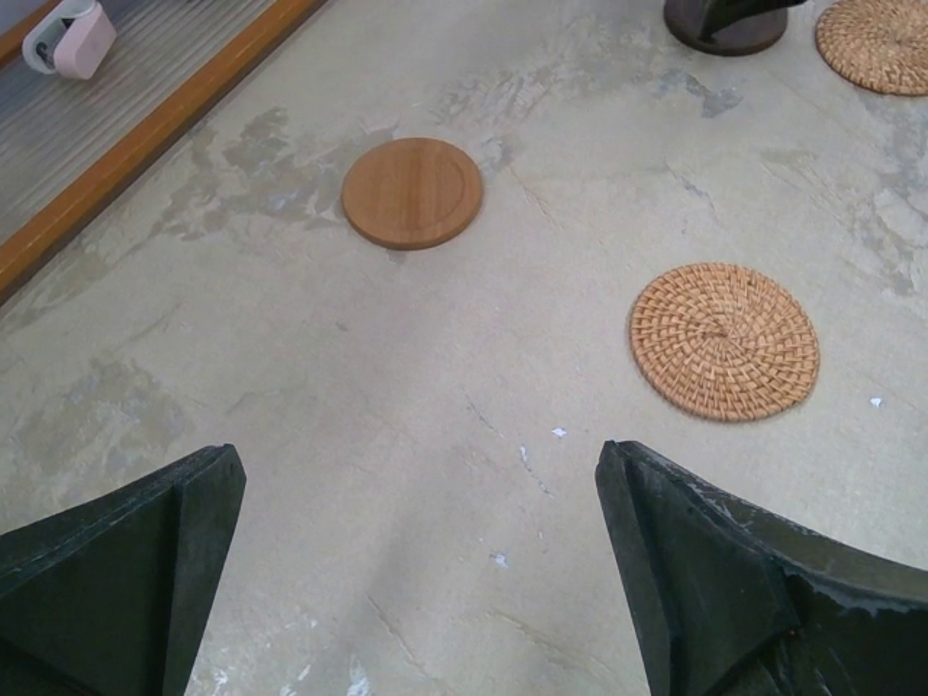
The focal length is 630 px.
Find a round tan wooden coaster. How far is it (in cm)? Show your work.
Position in the image: (412, 184)
Edge pixels: (342, 193), (482, 193)
Apparent size = 482 - 342 = 140 px
True size ~ 9.0 cm
Distance from the camera = focal length * true size / apparent size = 630 * 9.0 / 140 = 40.5 cm
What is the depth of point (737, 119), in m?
0.416
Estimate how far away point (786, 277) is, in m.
0.357
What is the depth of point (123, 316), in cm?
37.1
